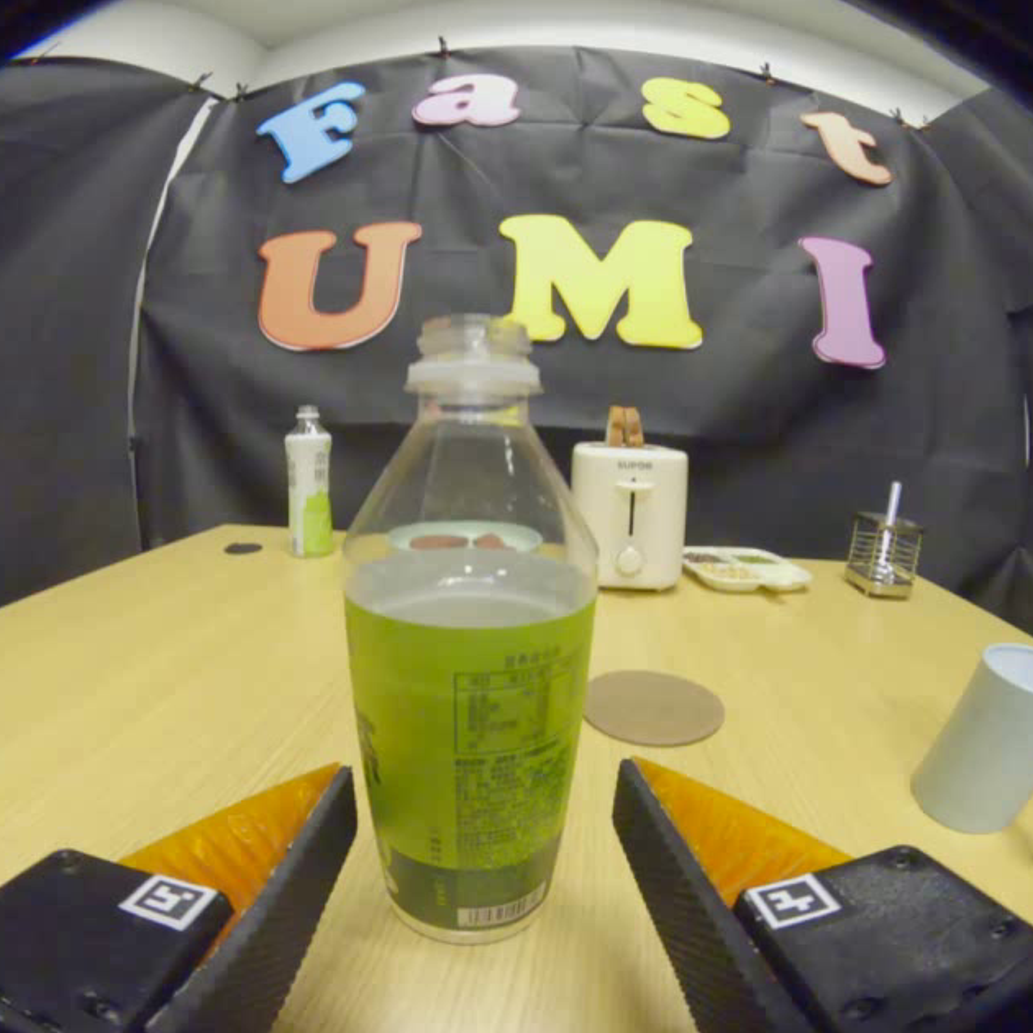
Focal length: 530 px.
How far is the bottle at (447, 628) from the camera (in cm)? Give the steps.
True span ≈ 4.7 cm
Endpoints: (348, 628), (591, 628)
Span in the image = 591 − 348 = 243 px
Depth = focal length × true span ÷ span in the image = 530 × 4.7 ÷ 243 = 10.3 cm
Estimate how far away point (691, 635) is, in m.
0.428
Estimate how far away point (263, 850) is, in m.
0.090
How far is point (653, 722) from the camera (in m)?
0.280
